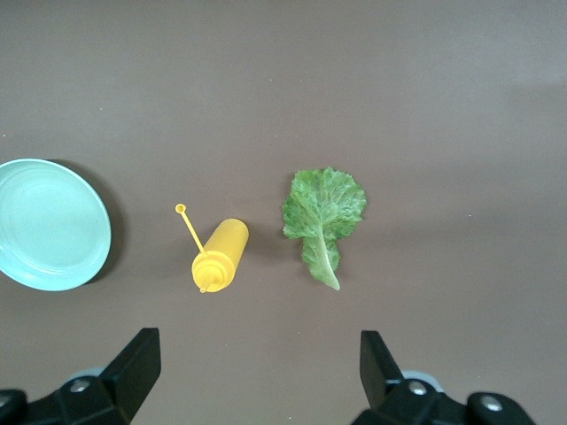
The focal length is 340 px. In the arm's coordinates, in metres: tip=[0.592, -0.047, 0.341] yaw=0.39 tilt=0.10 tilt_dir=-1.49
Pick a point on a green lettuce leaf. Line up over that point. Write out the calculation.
Green lettuce leaf: pixel (325, 203)
Where the gripper would land: (283, 204)
Gap right in the image: about 0.060 m
Gap up in the image: about 0.004 m
Image right, in the arm's axes = (cos(yaw), sin(yaw)) = (cos(0.39), sin(0.39)) = (0.925, 0.380)
Image up, in the arm's axes = (-sin(yaw), cos(yaw)) = (-0.380, 0.925)
Move = gap right * image right + gap up * image up = 0.060 * (0.925, 0.380) + 0.004 * (-0.380, 0.925) = (0.054, 0.027) m
Goal = tip + move = (0.592, -0.047) + (0.054, 0.027) = (0.646, -0.020) m
Length of the move = sqrt(0.054^2 + 0.027^2) = 0.060 m
Lined up before moving (within 0.02 m)? 0.060 >= 0.02, so no
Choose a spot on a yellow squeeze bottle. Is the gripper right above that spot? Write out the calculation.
Yellow squeeze bottle: pixel (215, 265)
Where the gripper would land: (283, 204)
Gap right in the image: about -0.067 m
Gap up in the image: about -0.036 m
Image right, in the arm's axes = (cos(yaw), sin(yaw)) = (cos(0.39), sin(0.39)) = (0.925, 0.380)
Image up, in the arm's axes = (-sin(yaw), cos(yaw)) = (-0.380, 0.925)
Move = gap right * image right + gap up * image up = -0.067 * (0.925, 0.380) + (-0.036) * (-0.380, 0.925) = (-0.048, -0.059) m
Goal = tip + move = (0.592, -0.047) + (-0.048, -0.059) = (0.544, -0.106) m
Length of the move = sqrt((-0.048)^2 + (-0.059)^2) = 0.076 m
Lined up (within 0.02 m)? 0.076 >= 0.02, so no
